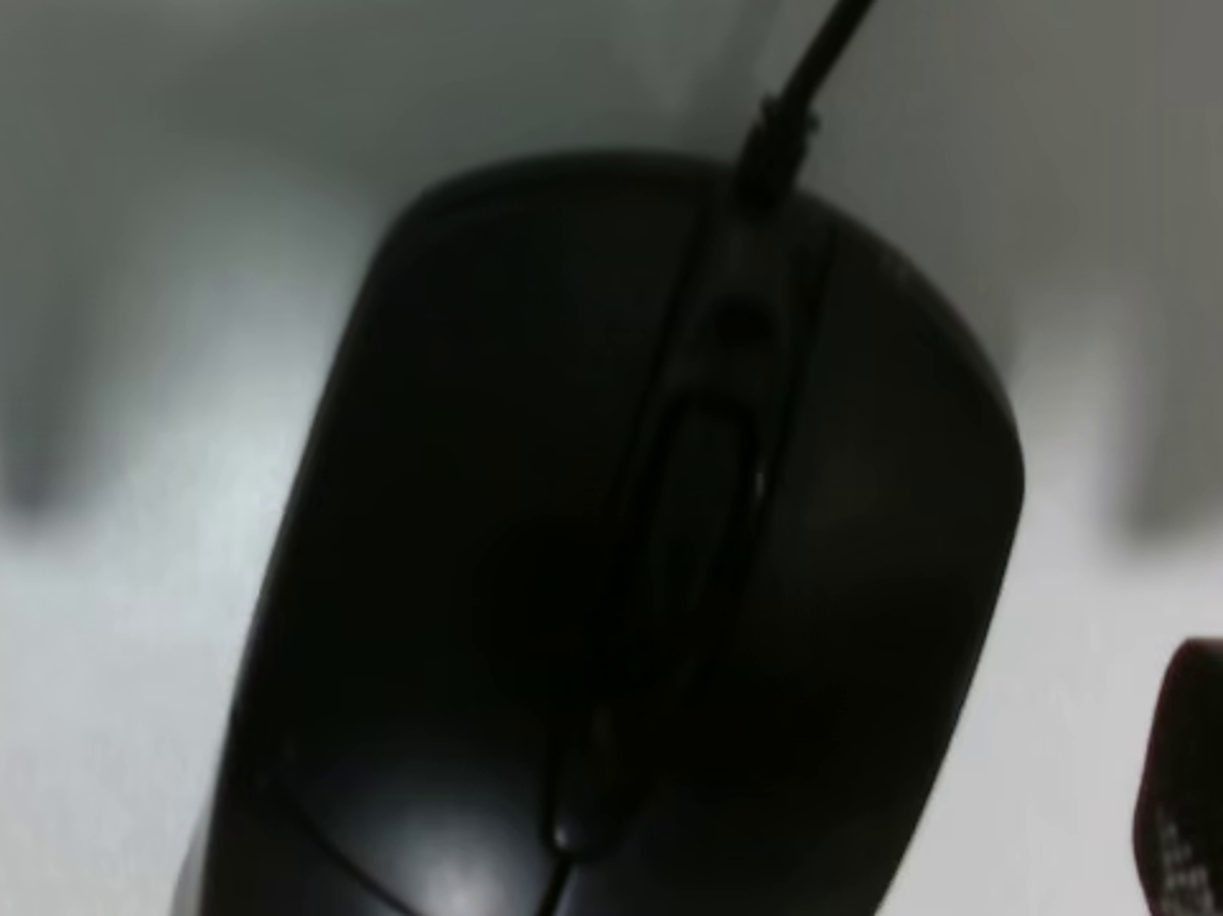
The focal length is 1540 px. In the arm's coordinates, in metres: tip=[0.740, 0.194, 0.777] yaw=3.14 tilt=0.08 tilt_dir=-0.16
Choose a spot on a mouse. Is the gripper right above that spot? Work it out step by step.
Mouse: pixel (621, 619)
Spot straight below the gripper: (483, 729)
Error right in the image ≈ 0.012 m
Error up in the image ≈ 0.010 m
Image right, in the arm's axes = (cos(yaw), sin(yaw)) = (cos(3.14), sin(3.14)) = (-1.000, 0.002)
Image up, in the arm's axes = (-sin(yaw), cos(yaw)) = (-0.002, -1.000)
Move = error right × image right + error up × image up = 0.012 × (-1.000, 0.002) + 0.010 × (-0.002, -1.000) = (-0.012, -0.010) m
Goal = tip + move = (0.740, 0.194) + (-0.012, -0.010) = (0.728, 0.184) m
Length of the move = √((-0.012)² + (-0.010)²) = 0.016 m
Lined up (within 0.02 m)? 0.016 < 0.02, so yes
